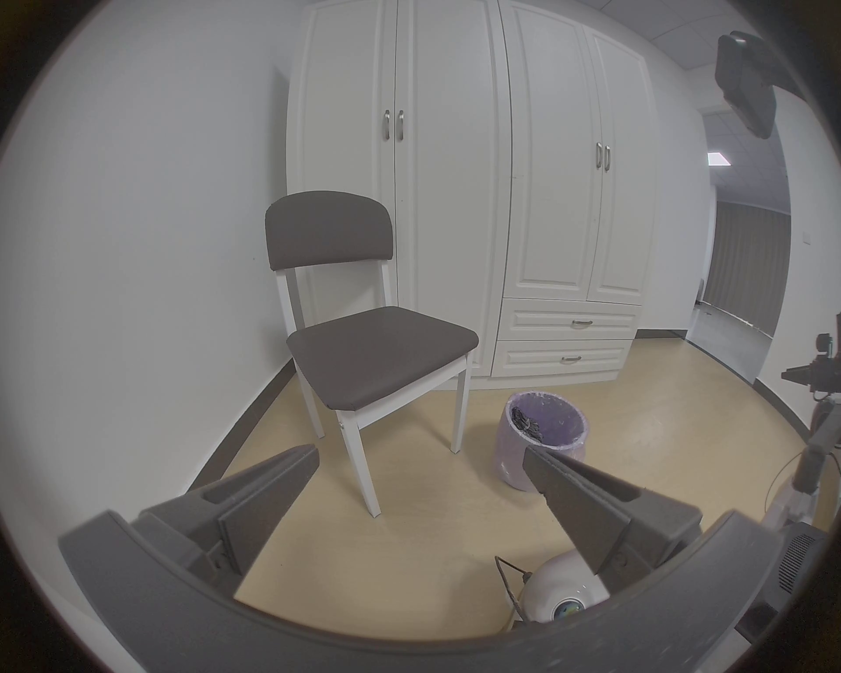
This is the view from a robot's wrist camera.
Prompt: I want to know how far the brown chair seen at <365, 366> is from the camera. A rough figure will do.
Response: About 16 inches.

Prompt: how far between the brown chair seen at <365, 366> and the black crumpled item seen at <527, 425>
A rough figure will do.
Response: About 18 inches.

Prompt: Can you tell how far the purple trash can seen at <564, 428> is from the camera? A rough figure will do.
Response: About 22 inches.

